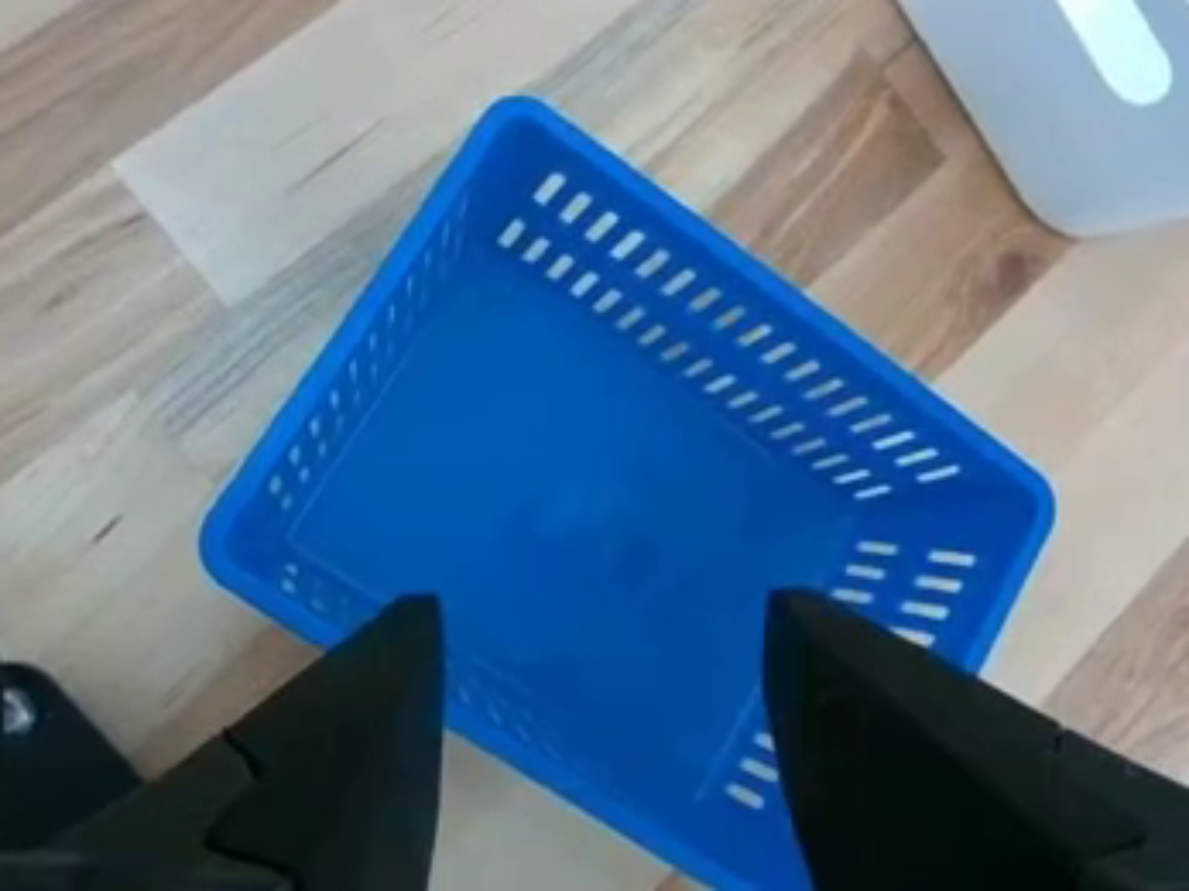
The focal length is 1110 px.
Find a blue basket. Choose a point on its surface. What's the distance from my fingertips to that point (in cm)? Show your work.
Where the fingertips would meet: at (603, 644), depth: about 11.0 cm
Blue basket: at (594, 443), depth: about 27.9 cm
Forward = object depth - fingertip depth = 27.9 - 11.0 = 16.9 cm
Right of the fingertips: about 1.3 cm
Down from the fingertips: about -2.1 cm
Total distance = sqrt(forward^2 + right^2 + down^2) = sqrt(16.9^2 + 1.3^2 + (-2.1)^2) = 17.1 cm
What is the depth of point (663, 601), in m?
0.28
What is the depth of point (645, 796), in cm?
24.4
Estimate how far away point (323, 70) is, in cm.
27.1
